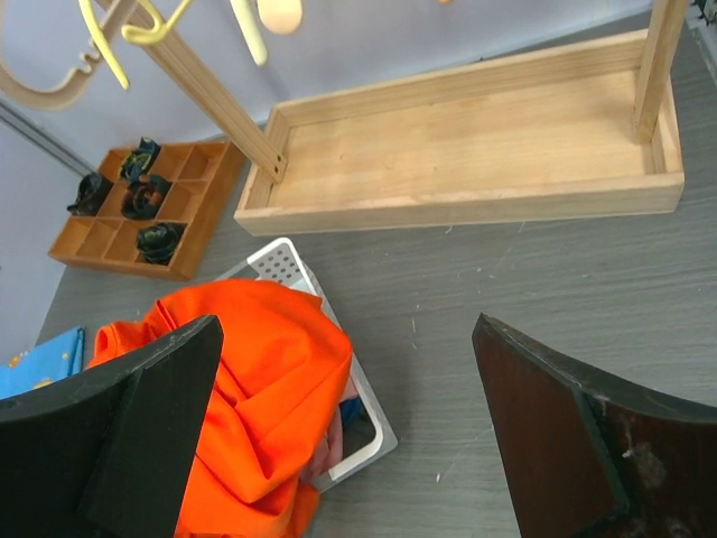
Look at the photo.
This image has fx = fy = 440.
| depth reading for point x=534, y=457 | 10 cm |
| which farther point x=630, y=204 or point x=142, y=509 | Point x=630, y=204 |
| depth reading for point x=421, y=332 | 53 cm |
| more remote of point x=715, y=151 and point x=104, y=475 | Point x=715, y=151 |
